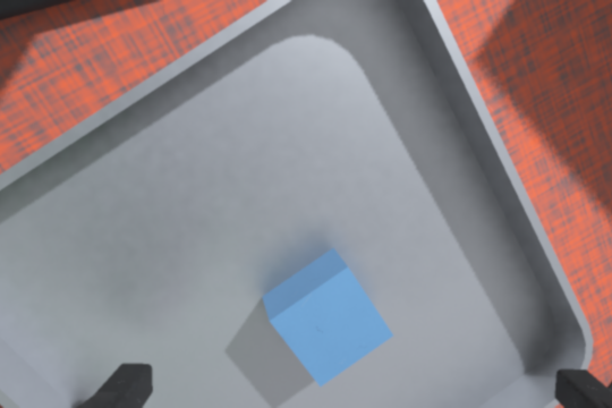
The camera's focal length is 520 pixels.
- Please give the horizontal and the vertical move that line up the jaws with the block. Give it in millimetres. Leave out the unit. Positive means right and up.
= (-7, +12)
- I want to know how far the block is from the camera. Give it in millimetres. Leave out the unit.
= 154
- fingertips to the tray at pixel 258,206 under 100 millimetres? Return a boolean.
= true
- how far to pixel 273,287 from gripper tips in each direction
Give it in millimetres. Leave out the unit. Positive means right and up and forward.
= (-24, +18, +29)
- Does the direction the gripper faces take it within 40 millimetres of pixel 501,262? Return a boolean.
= false
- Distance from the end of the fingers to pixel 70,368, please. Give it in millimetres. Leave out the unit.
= 87
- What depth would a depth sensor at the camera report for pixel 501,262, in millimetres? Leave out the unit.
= 183
